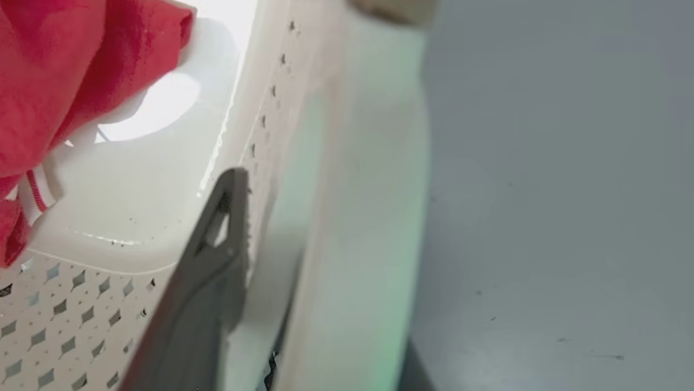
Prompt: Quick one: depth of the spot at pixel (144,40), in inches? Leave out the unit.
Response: 7

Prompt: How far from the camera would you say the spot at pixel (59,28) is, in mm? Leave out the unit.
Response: 162

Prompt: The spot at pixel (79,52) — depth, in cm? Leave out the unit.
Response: 17

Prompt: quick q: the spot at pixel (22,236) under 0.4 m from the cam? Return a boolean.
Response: True

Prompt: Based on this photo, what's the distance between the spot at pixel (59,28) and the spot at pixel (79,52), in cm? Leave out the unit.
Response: 1

